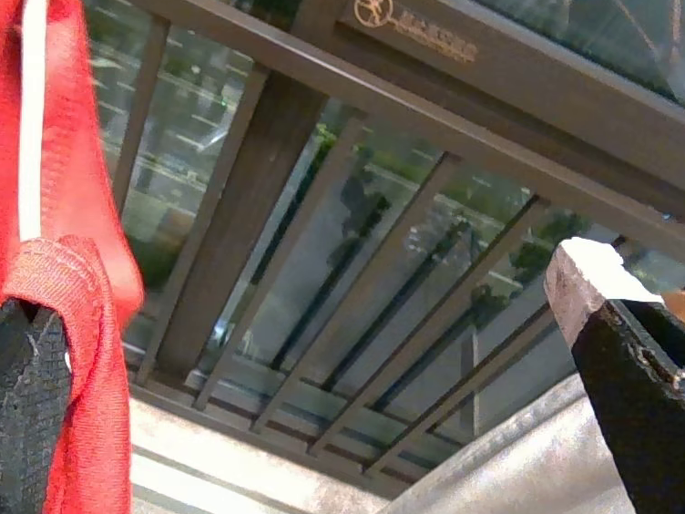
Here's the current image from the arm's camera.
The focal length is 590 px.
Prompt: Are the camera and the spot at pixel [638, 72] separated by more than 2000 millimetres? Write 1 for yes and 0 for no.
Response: 0

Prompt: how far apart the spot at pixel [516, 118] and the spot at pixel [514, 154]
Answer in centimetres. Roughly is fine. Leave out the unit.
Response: 4

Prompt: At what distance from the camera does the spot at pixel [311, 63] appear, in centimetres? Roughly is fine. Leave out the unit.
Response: 65

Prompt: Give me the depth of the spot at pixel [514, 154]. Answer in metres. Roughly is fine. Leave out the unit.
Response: 0.70

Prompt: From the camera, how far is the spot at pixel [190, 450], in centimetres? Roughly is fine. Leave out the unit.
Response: 117

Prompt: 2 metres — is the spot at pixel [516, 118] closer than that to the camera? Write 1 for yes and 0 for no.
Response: 1

